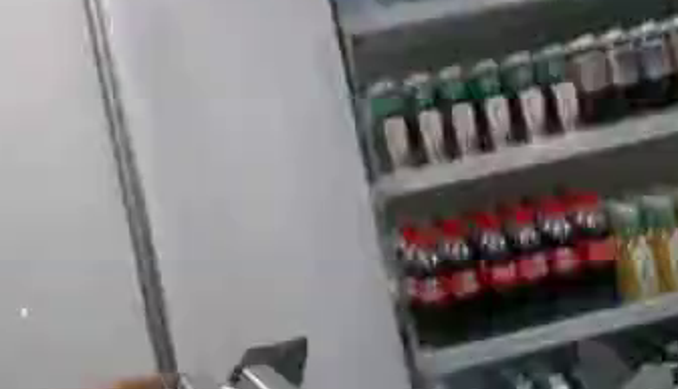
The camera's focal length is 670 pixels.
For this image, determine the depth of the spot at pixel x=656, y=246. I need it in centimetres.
Estimated at 130.6 cm.
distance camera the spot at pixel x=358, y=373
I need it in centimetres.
It's 185.6 cm away.
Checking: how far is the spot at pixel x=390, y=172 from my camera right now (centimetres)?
The depth is 135.6 cm.
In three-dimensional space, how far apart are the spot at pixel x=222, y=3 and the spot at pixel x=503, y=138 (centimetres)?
About 98.2 cm.
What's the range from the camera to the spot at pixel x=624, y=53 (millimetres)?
Depth: 1342 mm.
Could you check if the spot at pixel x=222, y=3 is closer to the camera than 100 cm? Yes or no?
No.
